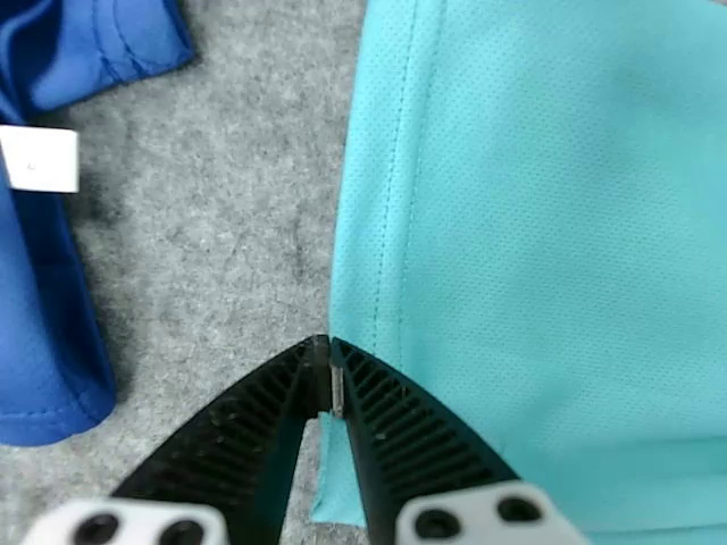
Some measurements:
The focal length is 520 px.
By my estimate, the point at (x=184, y=265) is 5.5 inches from the camera.
Along the camera's viewing axis, the point at (x=368, y=231) is 5.1 inches out.
The point at (x=287, y=271) sits 5.5 inches from the camera.
Relative to the camera, the point at (x=326, y=288) sits at a depth of 5.6 inches.
The range from the camera to the point at (x=719, y=426) is 5.6 inches.
The point at (x=468, y=489) has a depth from the camera of 3.2 inches.
The estimated depth of the point at (x=205, y=435) from the camera is 3.7 inches.
